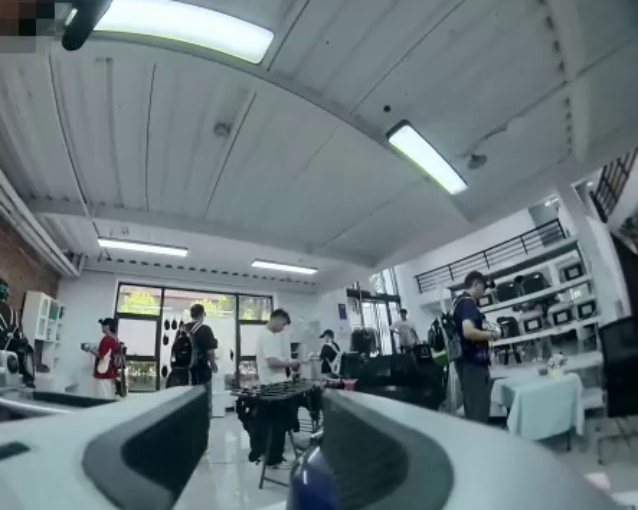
Query: Estimate how far from the lens the surface at (104, 113) is. [m]
Result: Approx. 1.04 m
Query: I'm trying to tell which is farther from the camera, the surface at (414, 399) or the surface at (147, 329).
Result: The surface at (147, 329)
Query: How far from the camera would you say the surface at (131, 229) is, in m?
Result: Approx. 2.35 m
Query: If I'm looking through this camera, how far away is the surface at (213, 150), in m?
Result: Approx. 1.73 m
Query: Report the depth value at the surface at (422, 241). [m]
Result: Approx. 3.80 m
